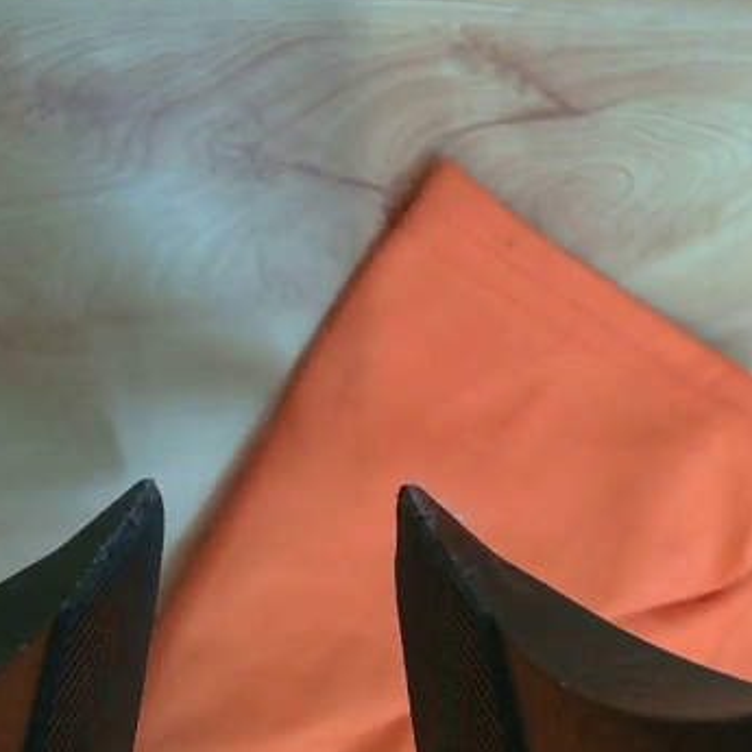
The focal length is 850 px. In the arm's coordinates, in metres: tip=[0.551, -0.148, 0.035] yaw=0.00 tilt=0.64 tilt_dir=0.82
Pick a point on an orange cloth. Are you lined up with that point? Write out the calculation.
Orange cloth: at (482, 373)
Spot straight below the gripper: (227, 457)
Offset right in the picture: about 0.060 m
Offset up in the picture: about 0.008 m
Picture right, in the arm's axes = (cos(yaw), sin(yaw)) = (cos(0.00), sin(0.00)) = (1.000, 0.000)
Picture up, in the arm's axes = (-sin(yaw), cos(yaw)) = (0.000, 1.000)
Move = offset right * picture right + offset up * picture up = 0.060 * (1.000, 0.000) + 0.008 * (0.000, 1.000) = (0.060, 0.008) m
Goal = tip + move = (0.551, -0.148) + (0.060, 0.008) = (0.611, -0.140) m
Length of the move = sqrt(0.060^2 + 0.008^2) = 0.061 m
Lined up (within 0.02 m)? 0.061 >= 0.02, so no
